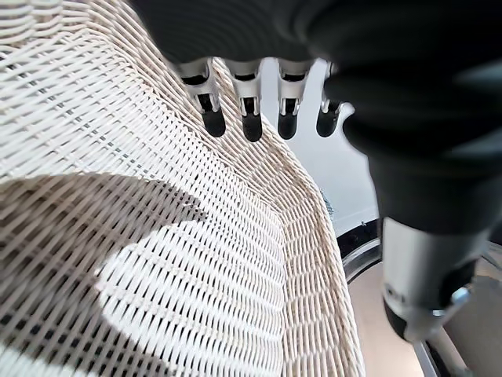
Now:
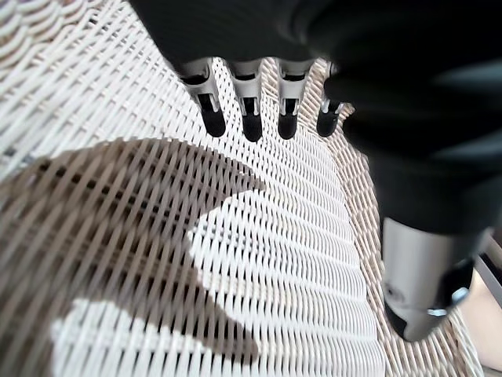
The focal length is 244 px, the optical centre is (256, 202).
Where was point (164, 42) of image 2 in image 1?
on the gripper
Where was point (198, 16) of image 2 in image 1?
on the gripper
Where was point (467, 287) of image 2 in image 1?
on the gripper
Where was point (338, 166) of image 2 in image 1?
[283, 241]
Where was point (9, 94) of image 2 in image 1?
out of view
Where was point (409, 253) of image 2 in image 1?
on the gripper
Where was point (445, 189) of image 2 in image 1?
on the gripper
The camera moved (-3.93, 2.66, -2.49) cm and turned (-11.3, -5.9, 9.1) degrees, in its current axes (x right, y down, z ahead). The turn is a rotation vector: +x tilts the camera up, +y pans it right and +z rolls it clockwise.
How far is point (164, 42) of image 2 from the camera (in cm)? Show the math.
Match in image 1: it moves with the camera, so can't triangulate
Estimated depth ≈ 7.3 cm
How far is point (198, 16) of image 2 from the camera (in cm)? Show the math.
Match in image 1: it moves with the camera, so can't triangulate
Estimated depth ≈ 6.3 cm
